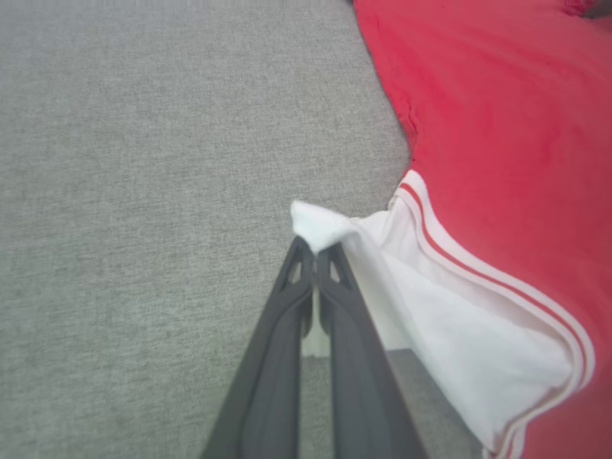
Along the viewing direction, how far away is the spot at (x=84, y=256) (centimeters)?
around 15 centimeters

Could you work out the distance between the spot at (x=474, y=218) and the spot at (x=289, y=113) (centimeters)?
around 12 centimeters

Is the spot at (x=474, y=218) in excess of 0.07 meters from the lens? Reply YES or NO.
YES

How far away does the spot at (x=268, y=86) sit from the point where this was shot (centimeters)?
around 20 centimeters

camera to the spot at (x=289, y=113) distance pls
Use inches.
around 7 inches

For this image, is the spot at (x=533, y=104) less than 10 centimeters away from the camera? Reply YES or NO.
NO

